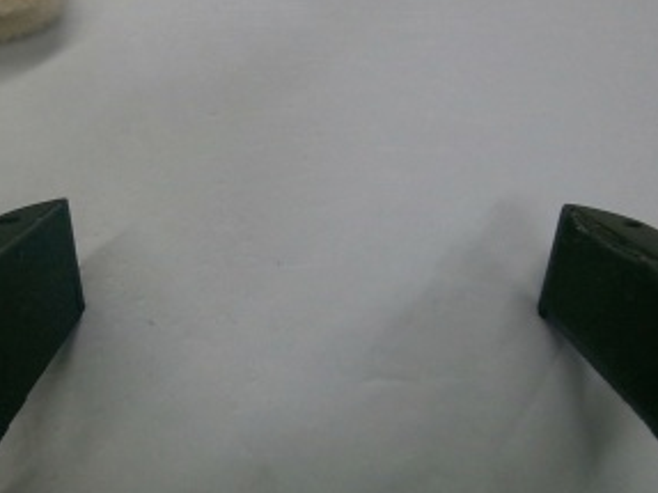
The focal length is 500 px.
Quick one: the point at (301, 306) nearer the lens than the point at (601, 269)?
No
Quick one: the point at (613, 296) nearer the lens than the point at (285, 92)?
Yes
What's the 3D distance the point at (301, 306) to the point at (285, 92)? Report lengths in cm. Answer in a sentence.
From the point at (301, 306) to the point at (285, 92) it is 5.3cm.
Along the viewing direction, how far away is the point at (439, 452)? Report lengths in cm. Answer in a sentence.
The point at (439, 452) appears at a camera distance of 9.2cm.
